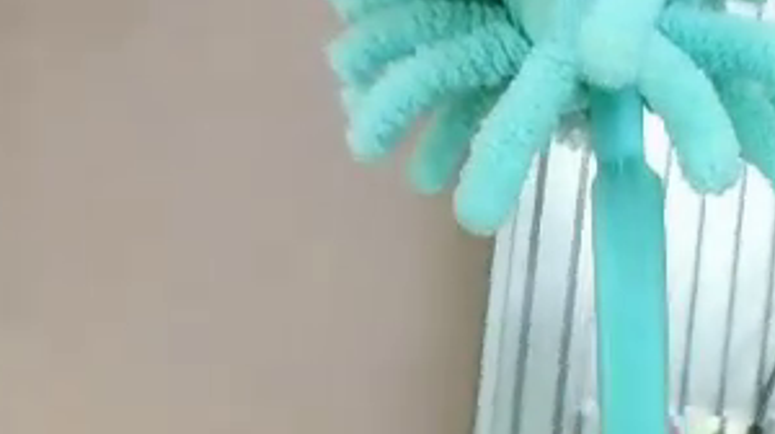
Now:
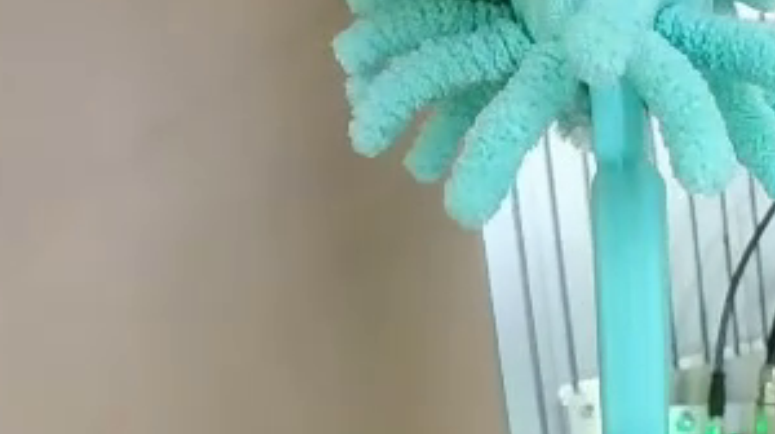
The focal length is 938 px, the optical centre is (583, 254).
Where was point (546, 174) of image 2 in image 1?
hidden
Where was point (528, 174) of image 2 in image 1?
hidden
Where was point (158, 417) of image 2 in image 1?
[138, 264]
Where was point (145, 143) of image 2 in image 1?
[203, 9]
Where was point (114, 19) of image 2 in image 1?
out of view
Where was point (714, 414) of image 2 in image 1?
out of view
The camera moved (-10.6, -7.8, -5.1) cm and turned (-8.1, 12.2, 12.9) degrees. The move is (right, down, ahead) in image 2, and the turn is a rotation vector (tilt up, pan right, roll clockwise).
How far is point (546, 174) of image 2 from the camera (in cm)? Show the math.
In image 1: hidden, so can't triangulate
Estimated depth ~ 69.7 cm
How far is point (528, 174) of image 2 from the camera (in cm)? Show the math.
In image 1: hidden, so can't triangulate
Estimated depth ~ 69.2 cm
